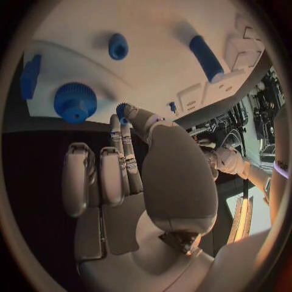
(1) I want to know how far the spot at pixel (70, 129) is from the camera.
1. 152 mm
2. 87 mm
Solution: 1
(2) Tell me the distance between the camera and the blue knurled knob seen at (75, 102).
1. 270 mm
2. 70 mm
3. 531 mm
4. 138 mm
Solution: 2
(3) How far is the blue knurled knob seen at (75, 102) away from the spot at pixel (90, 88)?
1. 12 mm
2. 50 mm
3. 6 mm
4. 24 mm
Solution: 4
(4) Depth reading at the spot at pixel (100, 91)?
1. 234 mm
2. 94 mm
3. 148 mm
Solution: 2
